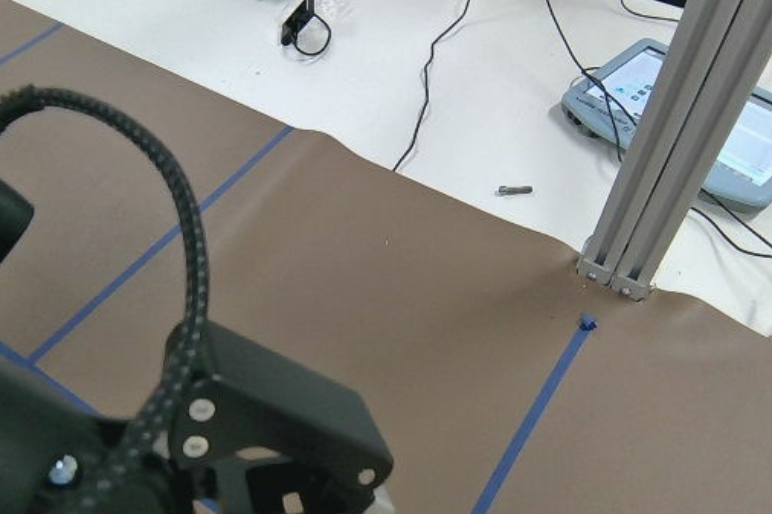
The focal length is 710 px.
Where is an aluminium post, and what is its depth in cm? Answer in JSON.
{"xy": [667, 160], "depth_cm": 54.7}
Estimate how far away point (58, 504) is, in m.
0.16
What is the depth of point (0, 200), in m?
0.21
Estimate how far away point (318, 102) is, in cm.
102.2
